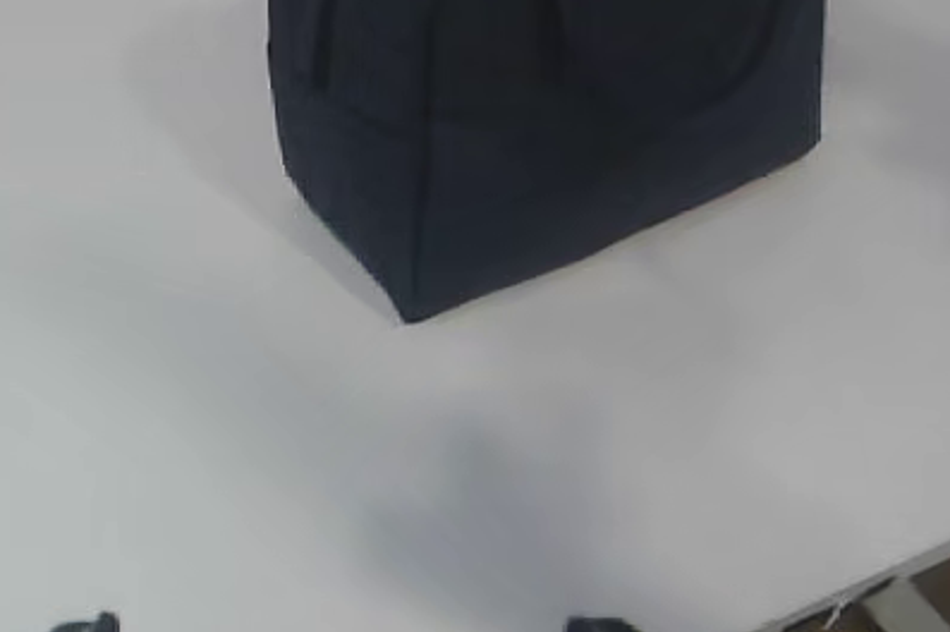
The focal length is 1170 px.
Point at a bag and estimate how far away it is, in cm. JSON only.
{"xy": [537, 56], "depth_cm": 43.4}
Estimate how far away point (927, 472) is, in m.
0.457
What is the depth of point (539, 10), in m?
0.420
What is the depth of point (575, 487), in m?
0.452
